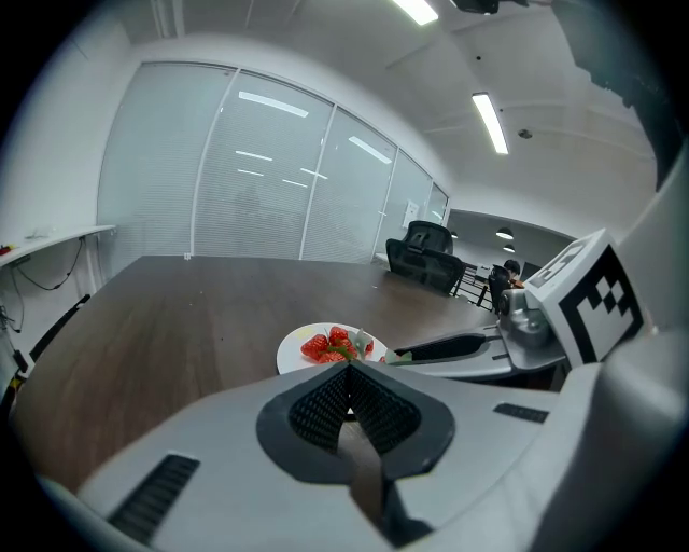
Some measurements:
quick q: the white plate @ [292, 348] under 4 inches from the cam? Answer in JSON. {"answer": false}
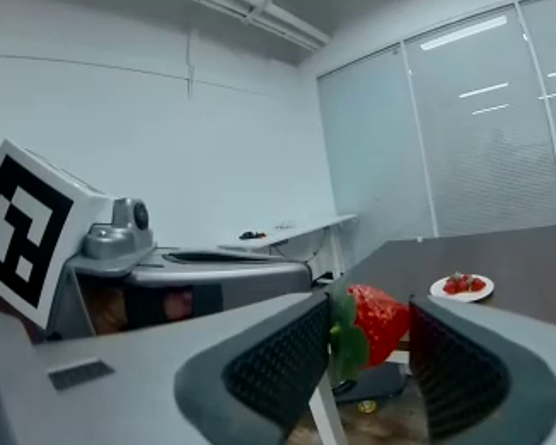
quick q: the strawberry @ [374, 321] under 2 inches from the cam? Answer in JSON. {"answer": false}
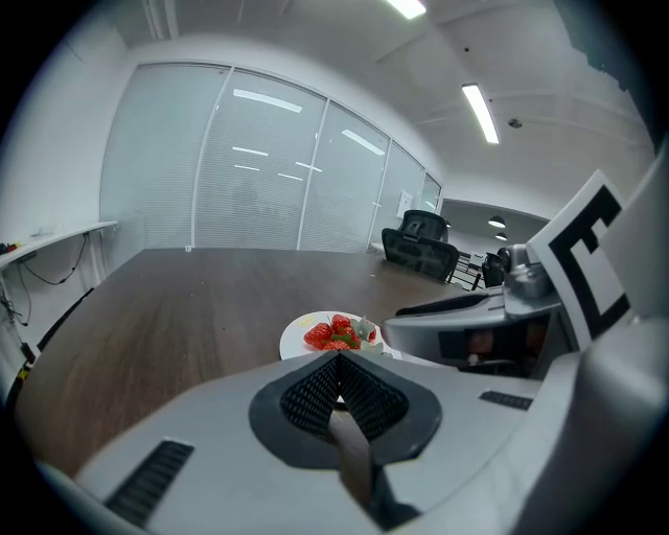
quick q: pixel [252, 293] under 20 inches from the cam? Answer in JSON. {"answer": true}
